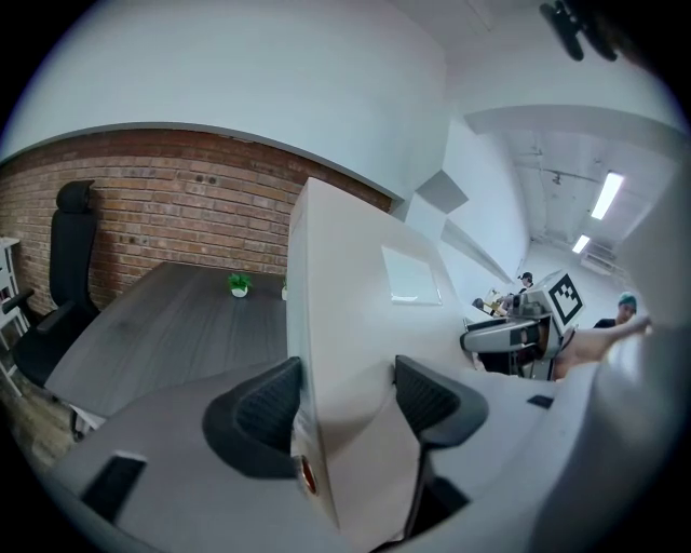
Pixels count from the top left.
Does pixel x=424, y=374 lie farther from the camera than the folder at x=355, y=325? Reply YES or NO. NO
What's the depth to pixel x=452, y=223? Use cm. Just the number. 122.6
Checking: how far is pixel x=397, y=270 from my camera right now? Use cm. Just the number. 13.4
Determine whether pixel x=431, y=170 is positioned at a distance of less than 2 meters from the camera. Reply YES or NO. YES
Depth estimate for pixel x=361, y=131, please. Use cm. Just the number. 68.7
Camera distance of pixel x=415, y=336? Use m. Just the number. 0.117
